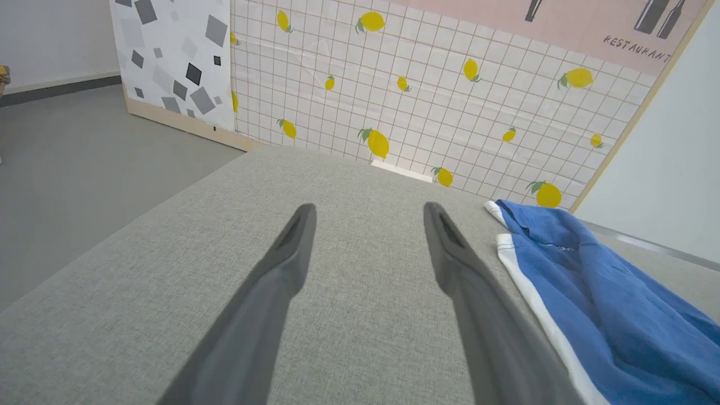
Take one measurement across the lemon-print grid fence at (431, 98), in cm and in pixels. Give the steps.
True size ≈ 123.8 cm
Edge pixels: (233, 47), (613, 146)
Size in the image = √((613 - 233)² + (146 - 47)²) = 393 px
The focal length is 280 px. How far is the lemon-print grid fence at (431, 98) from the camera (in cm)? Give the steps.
Distance from the camera = focal length × true size / size in the image = 280 × 123.8 / 393 = 88.2 cm
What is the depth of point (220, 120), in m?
1.11
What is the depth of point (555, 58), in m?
0.72
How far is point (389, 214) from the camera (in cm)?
35.3
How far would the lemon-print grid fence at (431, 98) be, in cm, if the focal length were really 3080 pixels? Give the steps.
Distance from the camera = focal length × true size / size in the image = 3080 × 123.8 / 393 = 970.2 cm
